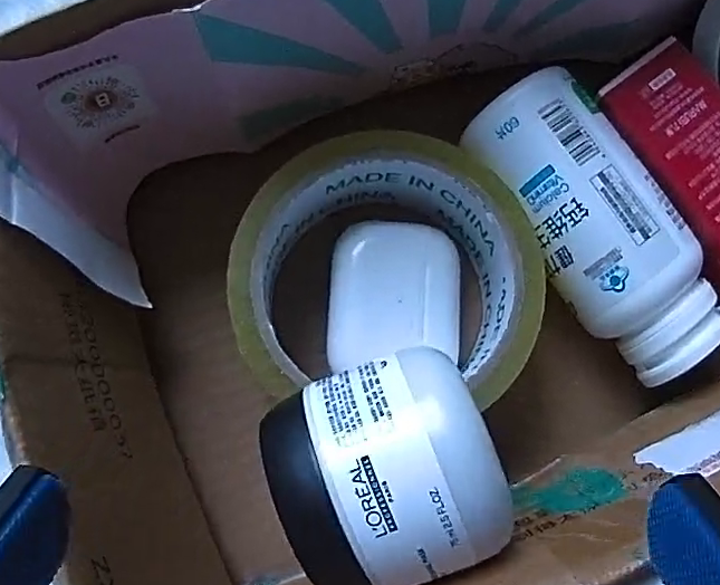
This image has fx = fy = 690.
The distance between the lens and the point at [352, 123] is 0.247 m.
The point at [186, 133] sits 0.224 m from the camera.
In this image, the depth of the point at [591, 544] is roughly 0.148 m.
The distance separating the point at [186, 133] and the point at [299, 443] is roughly 0.125 m.
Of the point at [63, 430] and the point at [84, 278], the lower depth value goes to the point at [63, 430].
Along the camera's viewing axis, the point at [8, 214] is 0.156 m out.
